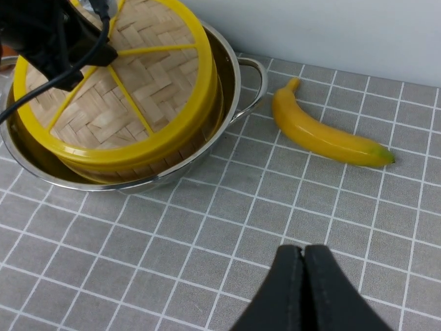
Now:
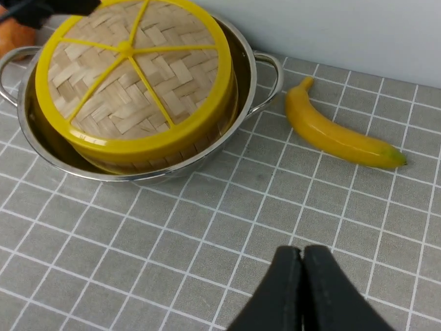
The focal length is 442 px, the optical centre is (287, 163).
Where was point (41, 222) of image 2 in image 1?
[29, 232]
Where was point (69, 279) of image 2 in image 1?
[59, 290]
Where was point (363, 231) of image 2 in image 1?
[353, 230]
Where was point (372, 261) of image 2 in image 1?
[364, 259]
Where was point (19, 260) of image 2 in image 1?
[7, 272]
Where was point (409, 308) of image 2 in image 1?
[401, 305]
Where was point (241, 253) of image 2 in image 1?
[233, 257]
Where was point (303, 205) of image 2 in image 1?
[293, 206]
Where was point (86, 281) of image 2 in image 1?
[77, 291]
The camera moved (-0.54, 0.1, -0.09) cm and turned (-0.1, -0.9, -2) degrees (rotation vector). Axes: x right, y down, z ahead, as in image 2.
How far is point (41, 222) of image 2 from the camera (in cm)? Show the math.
Same point in image 1: (29, 232)
Lens distortion: small
With the camera's turn undone = (29, 232) rotated by (0.1, 0.9, 2) degrees = (36, 222)
Disparity in x = 36 - 41 = -5 px, too small to triangulate
Depth: about 52.4 cm
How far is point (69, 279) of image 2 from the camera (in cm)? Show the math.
Same point in image 1: (59, 290)
Lens distortion: small
With the camera's turn undone = (59, 290) rotated by (0.1, 0.9, 2) degrees = (64, 280)
Disparity in x = 64 - 69 = -5 px, too small to triangulate
Depth: about 48.8 cm
